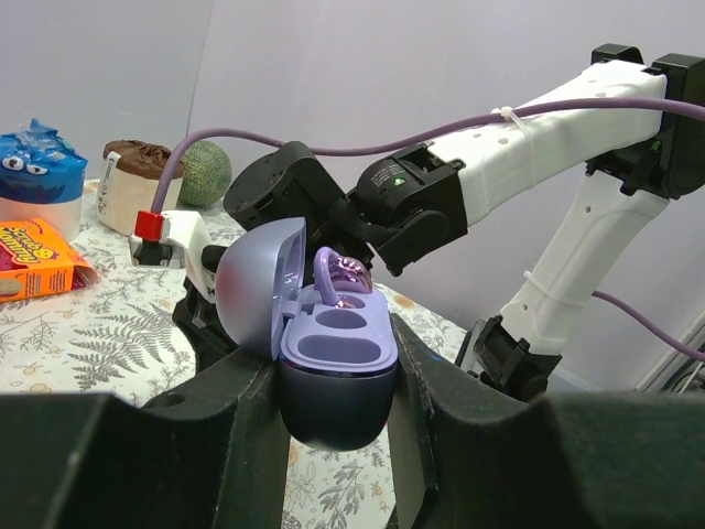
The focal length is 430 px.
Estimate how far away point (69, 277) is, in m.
0.495
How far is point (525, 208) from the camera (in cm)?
73.0
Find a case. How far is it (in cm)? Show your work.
Pixel: (266, 313)
Edges: (251, 230), (380, 431)
Apparent size = √((380 - 251)² + (431 - 230)²) = 239 px
True size ≈ 5.7 cm
Depth = focal length · true size / apparent size = 430 · 5.7 / 239 = 10.3 cm
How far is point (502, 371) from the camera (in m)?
0.484
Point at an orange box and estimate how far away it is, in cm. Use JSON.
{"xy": [40, 265], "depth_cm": 46.7}
